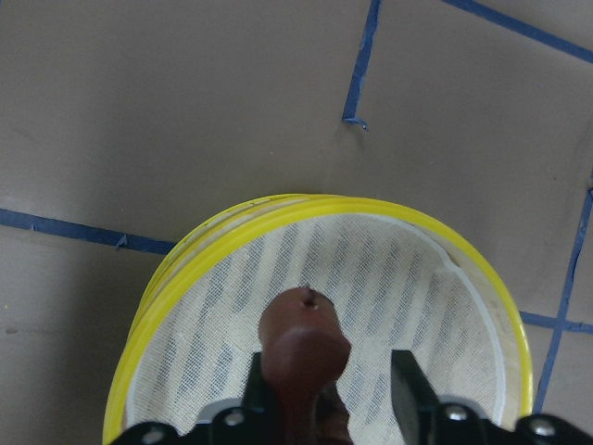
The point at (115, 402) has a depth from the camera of 8 in.
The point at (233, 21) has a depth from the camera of 12 in.
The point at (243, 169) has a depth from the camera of 12 in.
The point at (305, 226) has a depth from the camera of 11 in.
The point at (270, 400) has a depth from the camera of 5 in.
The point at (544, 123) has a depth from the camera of 15 in.
